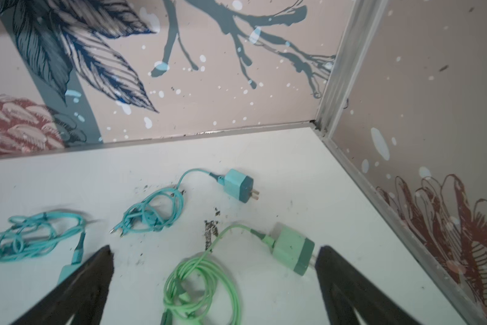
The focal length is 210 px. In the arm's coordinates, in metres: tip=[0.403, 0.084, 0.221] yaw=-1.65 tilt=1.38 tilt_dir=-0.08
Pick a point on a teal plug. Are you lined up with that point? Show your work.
Teal plug: at (77, 252)
Going straight down, the gripper lands: below the picture
Offset right in the picture ≈ -0.181 m
Offset up in the picture ≈ 0.083 m
Picture right, in the arm's axes = (cos(yaw), sin(yaw)) = (cos(-1.65), sin(-1.65)) = (-0.079, -0.997)
Picture up, in the arm's axes = (-sin(yaw), cos(yaw)) = (0.997, -0.079)
Move = offset right × picture right + offset up × picture up = -0.181 × (-0.079, -0.997) + 0.083 × (0.997, -0.079) = (0.097, 0.174) m
Goal = tip + move = (0.403, 0.084) + (0.097, 0.174) = (0.500, 0.258) m
Distance to move = √(0.097² + 0.174²) = 0.199 m
Lined up (within 0.02 m)? 0.199 ≥ 0.02, so no
